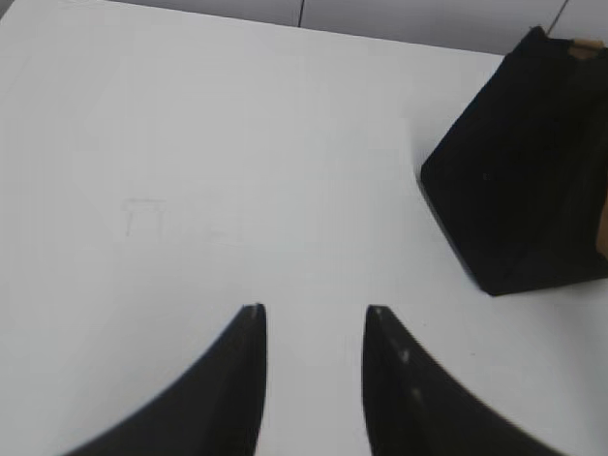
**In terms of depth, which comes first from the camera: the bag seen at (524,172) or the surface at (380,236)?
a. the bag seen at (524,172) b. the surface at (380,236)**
a

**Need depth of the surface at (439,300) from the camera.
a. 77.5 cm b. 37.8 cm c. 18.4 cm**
b

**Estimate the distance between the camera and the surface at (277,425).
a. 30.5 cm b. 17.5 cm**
a

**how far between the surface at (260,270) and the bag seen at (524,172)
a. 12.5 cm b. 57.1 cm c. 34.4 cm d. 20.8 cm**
d

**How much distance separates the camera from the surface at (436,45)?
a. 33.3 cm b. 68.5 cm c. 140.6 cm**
b

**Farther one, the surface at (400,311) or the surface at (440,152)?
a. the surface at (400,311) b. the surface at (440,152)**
b

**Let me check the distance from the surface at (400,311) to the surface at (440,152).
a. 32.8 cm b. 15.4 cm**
b

